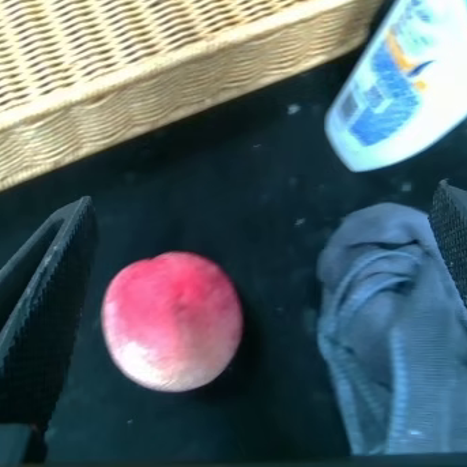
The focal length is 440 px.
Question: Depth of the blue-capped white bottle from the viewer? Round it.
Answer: 16 cm

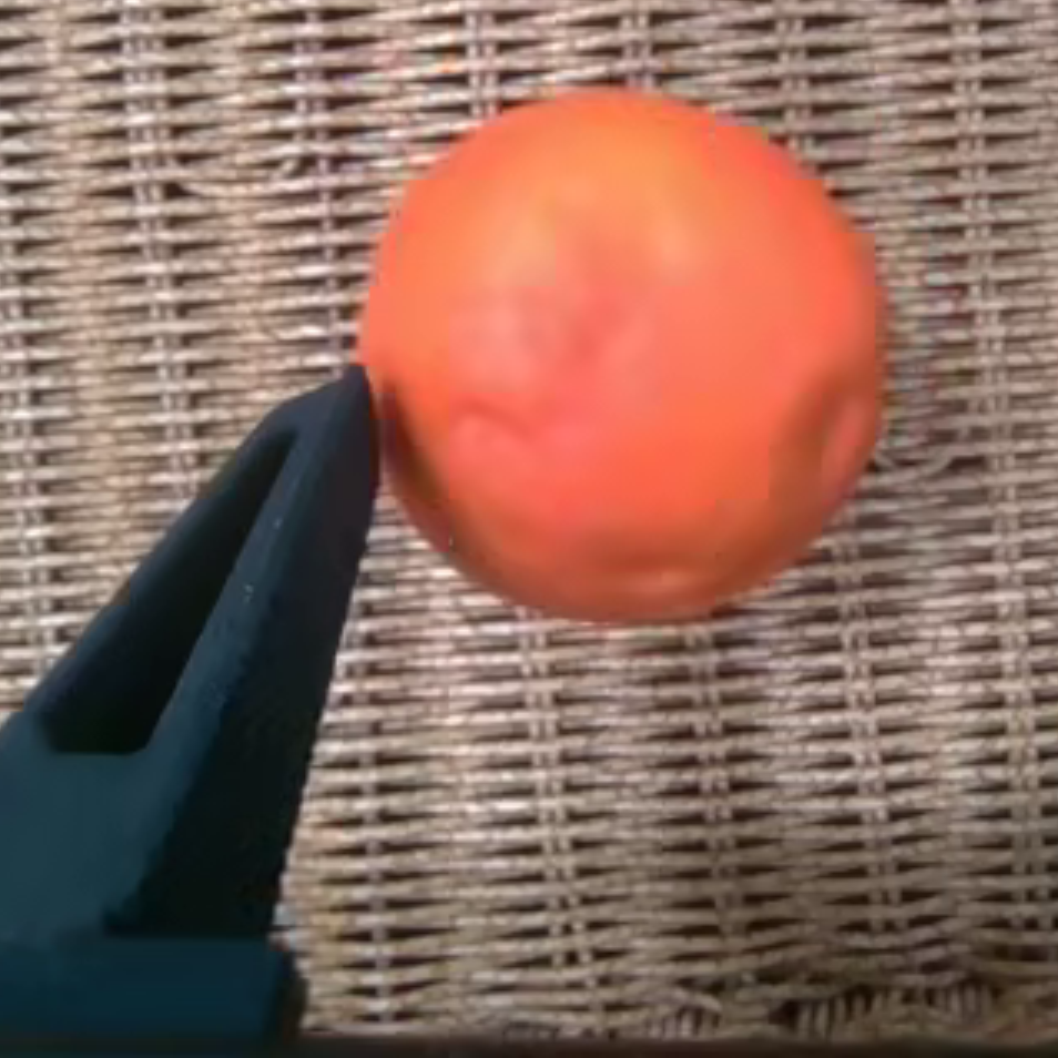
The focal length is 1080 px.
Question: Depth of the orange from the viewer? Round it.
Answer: 12 cm

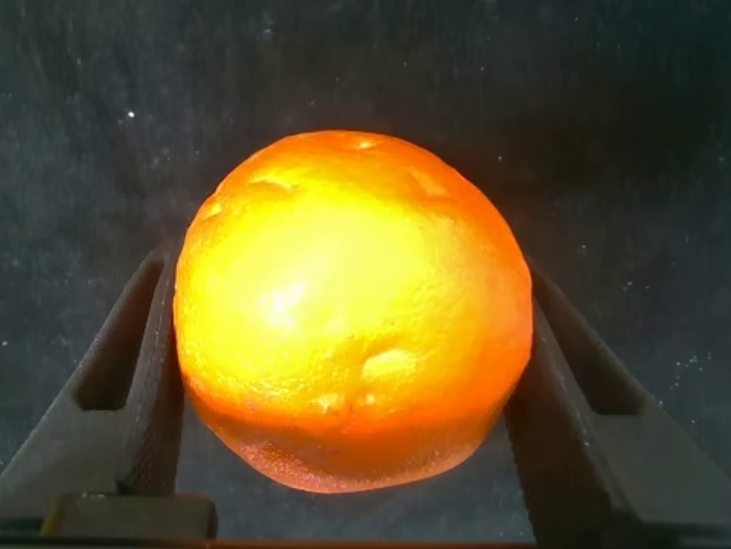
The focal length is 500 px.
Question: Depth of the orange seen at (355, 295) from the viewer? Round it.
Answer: 8 cm

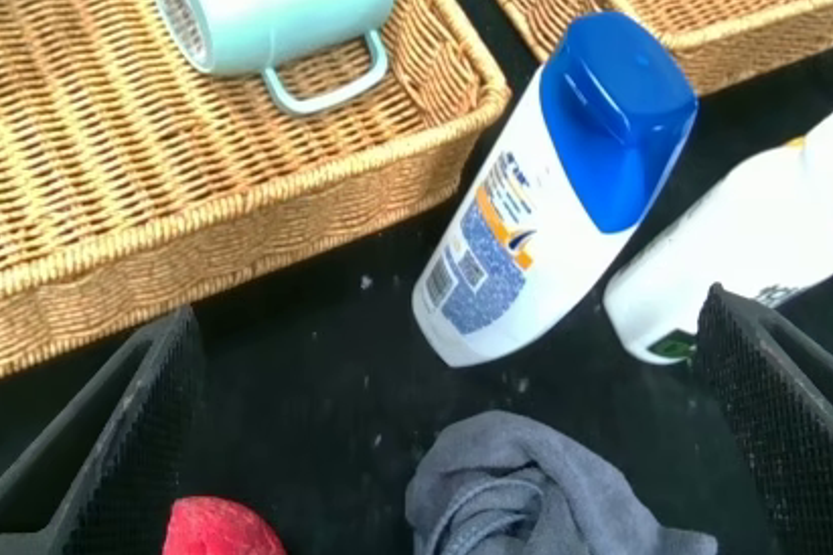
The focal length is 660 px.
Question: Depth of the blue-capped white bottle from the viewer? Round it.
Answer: 19 cm

